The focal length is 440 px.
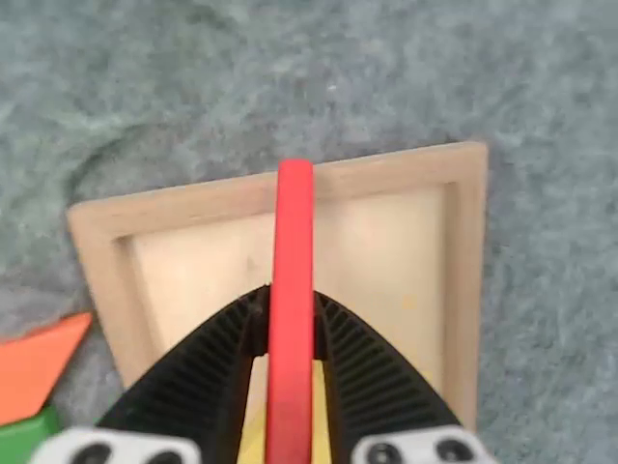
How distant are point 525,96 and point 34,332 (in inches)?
6.64

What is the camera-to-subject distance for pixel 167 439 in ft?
0.244

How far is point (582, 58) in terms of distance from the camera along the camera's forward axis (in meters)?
0.143

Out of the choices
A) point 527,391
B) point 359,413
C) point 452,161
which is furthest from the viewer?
point 527,391

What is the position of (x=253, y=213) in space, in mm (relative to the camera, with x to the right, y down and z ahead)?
(-16, -4, 133)

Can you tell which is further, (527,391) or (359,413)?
(527,391)

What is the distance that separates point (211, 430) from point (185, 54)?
0.094 meters

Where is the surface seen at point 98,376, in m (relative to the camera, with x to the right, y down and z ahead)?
(-0.068, 0.049, 0.145)

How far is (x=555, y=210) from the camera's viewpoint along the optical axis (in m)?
0.160

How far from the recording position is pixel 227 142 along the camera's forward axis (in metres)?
0.129

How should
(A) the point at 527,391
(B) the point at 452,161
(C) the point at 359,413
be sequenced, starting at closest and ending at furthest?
1. (C) the point at 359,413
2. (B) the point at 452,161
3. (A) the point at 527,391

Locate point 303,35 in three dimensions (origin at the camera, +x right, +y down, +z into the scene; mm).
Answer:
(0, -54, 124)

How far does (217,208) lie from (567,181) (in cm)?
12.2

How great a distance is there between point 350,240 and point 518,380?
0.102m

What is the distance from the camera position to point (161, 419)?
8.0cm

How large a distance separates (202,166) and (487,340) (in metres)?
0.128

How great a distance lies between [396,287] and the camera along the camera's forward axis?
0.505 ft

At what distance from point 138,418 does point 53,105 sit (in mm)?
85

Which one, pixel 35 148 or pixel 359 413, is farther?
pixel 35 148

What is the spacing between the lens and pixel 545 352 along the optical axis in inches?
7.13

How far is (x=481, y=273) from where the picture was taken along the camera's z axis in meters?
0.163

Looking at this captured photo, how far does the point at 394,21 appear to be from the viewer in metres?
0.127
